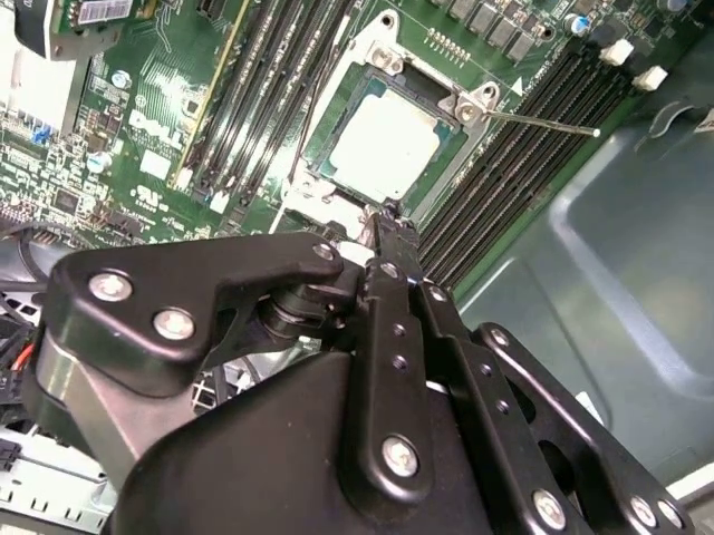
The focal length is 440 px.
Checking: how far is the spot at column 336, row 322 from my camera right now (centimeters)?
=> I'd estimate 11.4 cm.
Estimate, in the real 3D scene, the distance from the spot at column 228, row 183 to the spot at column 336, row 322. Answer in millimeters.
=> Roughly 134 mm in a straight line.
